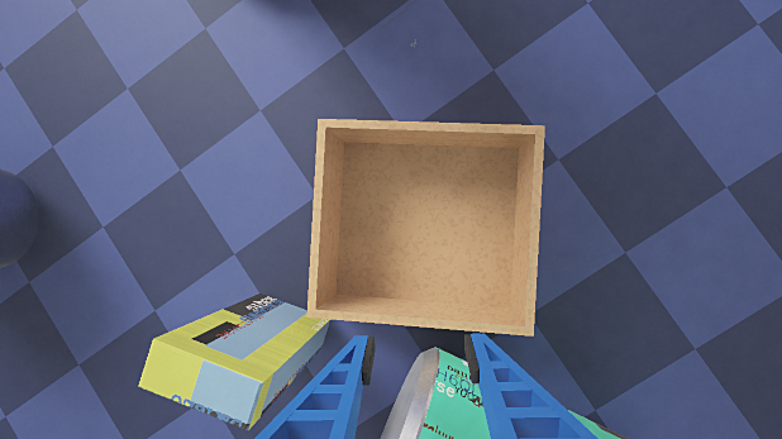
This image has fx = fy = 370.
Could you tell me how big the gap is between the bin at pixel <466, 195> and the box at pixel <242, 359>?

0.9 centimetres

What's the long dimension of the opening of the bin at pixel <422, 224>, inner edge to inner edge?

8.2 centimetres

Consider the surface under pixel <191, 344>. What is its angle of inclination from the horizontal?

90 degrees

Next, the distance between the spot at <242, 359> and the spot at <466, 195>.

11.2 centimetres

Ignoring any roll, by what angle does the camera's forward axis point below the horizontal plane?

82 degrees

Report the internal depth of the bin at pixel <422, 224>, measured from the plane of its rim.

2.9 centimetres

